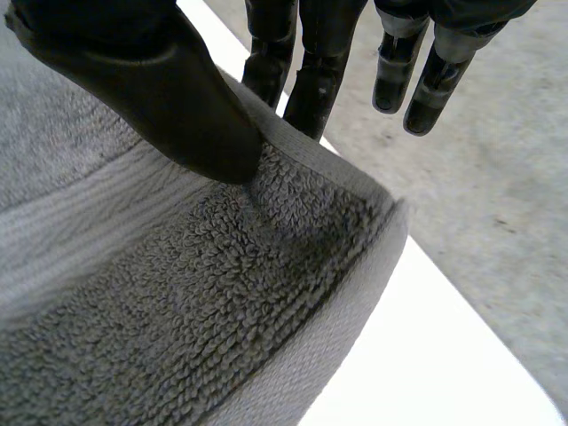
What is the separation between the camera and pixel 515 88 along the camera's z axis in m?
0.456

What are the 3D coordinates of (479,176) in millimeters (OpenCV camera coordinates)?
(279, -48, 488)

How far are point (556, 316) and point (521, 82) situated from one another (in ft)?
1.011

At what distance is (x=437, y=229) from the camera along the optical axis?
525 mm

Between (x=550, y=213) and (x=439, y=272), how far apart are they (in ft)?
0.518

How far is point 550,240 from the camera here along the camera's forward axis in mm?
448

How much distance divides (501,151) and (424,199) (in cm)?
11.9

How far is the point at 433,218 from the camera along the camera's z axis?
1.729ft

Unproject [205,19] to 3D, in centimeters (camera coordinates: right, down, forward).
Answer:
(-14.1, -35.6, 64.9)

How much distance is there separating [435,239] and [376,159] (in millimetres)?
154

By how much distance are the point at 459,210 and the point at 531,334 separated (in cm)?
18.9

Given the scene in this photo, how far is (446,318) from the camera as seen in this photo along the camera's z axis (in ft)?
1.427

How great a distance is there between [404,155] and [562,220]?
21.8 cm

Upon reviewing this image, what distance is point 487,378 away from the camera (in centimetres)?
40.2

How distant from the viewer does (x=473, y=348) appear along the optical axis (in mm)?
425

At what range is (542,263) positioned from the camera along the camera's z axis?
1.493 ft

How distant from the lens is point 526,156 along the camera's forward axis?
45.6 cm

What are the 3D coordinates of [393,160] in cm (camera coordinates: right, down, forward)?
(17.8, -7.9, 55.3)
